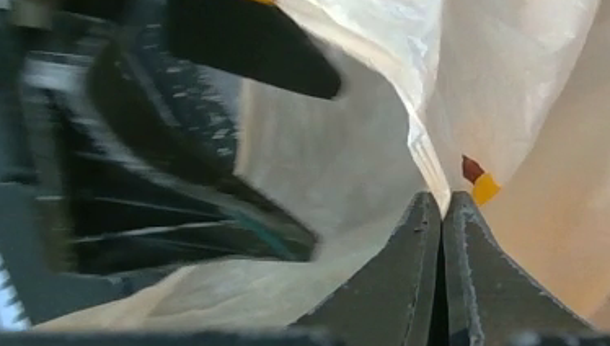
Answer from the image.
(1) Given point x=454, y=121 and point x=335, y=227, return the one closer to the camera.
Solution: point x=454, y=121
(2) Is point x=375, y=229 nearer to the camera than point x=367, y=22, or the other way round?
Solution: point x=367, y=22
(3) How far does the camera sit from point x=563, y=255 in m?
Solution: 0.181 m
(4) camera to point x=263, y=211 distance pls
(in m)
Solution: 0.237 m
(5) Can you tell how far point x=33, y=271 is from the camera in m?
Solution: 0.422 m
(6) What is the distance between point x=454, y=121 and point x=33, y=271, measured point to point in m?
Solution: 0.334 m
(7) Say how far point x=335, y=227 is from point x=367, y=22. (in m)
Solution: 0.208 m
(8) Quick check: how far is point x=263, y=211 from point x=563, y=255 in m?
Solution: 0.099 m
